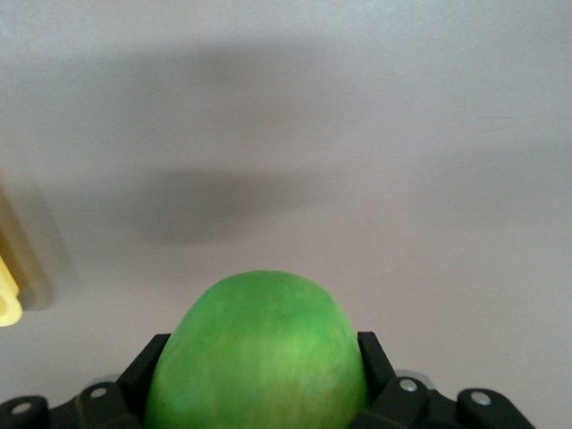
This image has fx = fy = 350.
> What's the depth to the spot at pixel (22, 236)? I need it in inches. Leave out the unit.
15.1
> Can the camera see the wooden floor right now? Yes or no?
No.
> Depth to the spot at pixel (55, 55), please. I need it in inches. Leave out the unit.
11.4
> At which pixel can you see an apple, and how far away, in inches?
(259, 358), 4.2 inches
